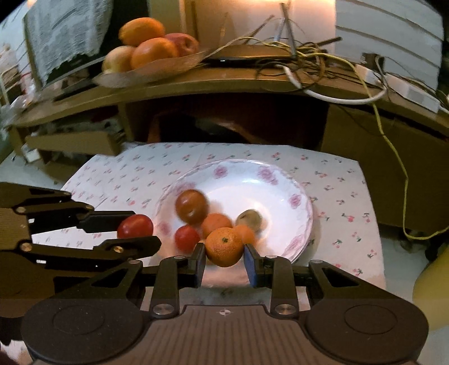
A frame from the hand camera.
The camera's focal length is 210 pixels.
- object width the small orange at (223, 243): 2.7 cm
- d(the small orange at (223, 243), the white flowered plate at (234, 186)): 15.4 cm
- distance camera to the tomato at (137, 225): 16.1 cm
